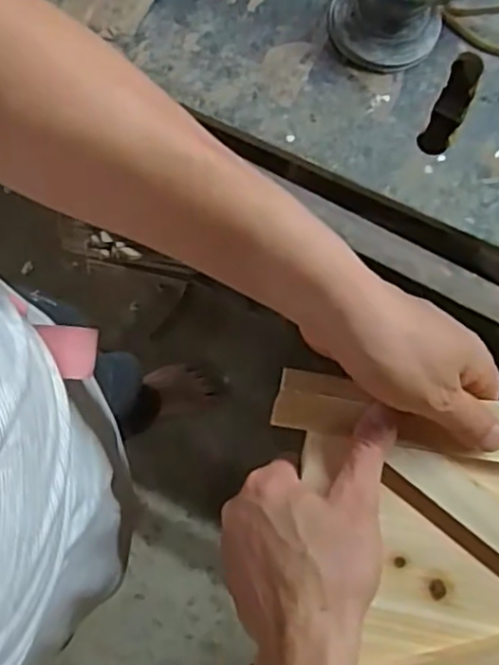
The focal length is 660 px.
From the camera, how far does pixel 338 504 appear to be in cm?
36.9

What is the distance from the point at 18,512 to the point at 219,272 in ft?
0.525

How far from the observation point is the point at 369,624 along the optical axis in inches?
16.57

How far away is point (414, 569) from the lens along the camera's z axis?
1.390 ft

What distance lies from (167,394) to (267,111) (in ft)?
2.729

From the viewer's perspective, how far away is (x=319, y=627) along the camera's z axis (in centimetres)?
34.2

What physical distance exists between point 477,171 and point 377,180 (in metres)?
0.106

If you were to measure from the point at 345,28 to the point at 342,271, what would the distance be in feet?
1.449

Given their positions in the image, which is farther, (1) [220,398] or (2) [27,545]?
(1) [220,398]

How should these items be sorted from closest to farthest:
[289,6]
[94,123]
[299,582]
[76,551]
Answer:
[94,123], [299,582], [76,551], [289,6]

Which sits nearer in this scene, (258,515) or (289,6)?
(258,515)

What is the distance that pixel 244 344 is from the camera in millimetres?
1388

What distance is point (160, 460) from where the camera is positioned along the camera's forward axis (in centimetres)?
139.9

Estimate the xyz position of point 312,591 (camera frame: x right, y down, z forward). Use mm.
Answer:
(32, 134, 350)

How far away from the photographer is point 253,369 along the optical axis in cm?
138.5

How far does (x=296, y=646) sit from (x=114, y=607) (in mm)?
1146

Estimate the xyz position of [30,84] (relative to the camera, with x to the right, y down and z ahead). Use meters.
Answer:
(-0.096, -0.109, 0.280)

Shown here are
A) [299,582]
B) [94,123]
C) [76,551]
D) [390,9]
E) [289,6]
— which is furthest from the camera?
[289,6]

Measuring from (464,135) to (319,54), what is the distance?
177mm

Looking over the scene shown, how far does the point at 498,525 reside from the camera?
420 mm

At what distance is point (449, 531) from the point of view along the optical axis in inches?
16.73

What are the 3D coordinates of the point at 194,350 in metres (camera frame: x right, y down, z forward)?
(-0.120, 0.039, 1.412)

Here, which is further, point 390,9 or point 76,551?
point 390,9
